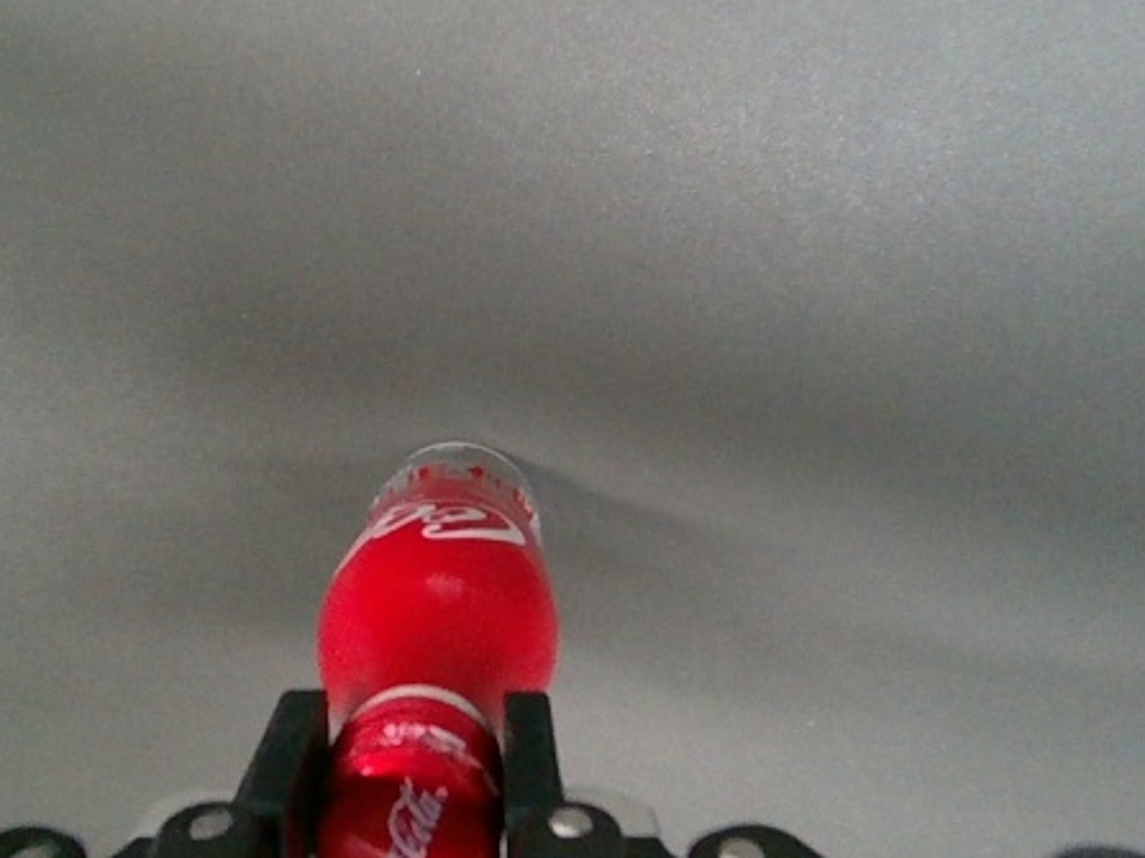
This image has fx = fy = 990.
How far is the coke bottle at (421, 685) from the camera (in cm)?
18.3
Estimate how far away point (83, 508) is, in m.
0.317
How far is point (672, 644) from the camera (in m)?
0.318
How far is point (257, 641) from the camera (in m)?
0.321
